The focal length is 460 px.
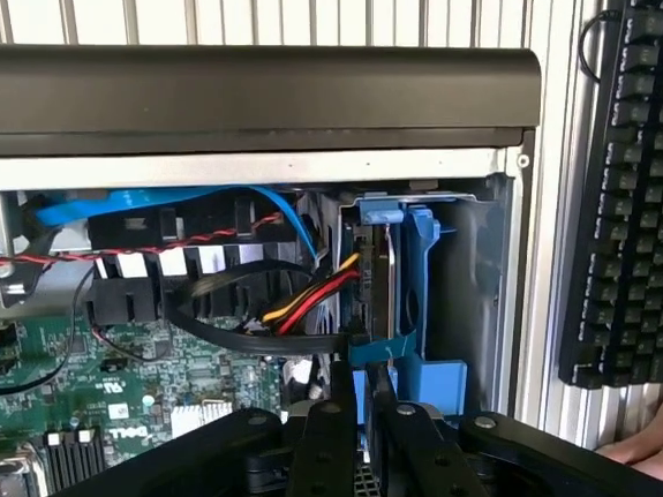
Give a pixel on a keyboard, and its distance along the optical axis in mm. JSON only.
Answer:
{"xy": [635, 178], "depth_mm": 328}

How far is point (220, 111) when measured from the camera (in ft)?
0.50

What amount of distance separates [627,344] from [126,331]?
0.38 meters

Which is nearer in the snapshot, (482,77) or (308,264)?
(482,77)

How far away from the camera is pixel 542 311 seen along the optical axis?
38.4 cm

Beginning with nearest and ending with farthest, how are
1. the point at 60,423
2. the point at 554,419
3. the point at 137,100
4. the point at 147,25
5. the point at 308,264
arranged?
1. the point at 137,100
2. the point at 308,264
3. the point at 147,25
4. the point at 60,423
5. the point at 554,419

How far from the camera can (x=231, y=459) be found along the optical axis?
92 mm

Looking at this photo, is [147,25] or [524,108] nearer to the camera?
[524,108]

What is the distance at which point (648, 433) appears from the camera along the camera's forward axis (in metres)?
0.40

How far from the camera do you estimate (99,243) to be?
22.0 centimetres

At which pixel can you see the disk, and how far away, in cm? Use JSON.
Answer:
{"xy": [376, 278], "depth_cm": 19.2}

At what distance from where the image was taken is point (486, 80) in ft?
0.54

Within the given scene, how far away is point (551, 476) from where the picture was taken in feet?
0.29

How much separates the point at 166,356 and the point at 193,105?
22.2 centimetres

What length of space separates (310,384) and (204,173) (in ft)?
0.55

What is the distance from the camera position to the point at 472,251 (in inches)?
8.85

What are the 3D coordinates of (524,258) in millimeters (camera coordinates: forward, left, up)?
(183, -77, -4)

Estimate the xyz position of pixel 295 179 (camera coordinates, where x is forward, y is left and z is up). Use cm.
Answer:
(16.3, 1.3, 2.5)
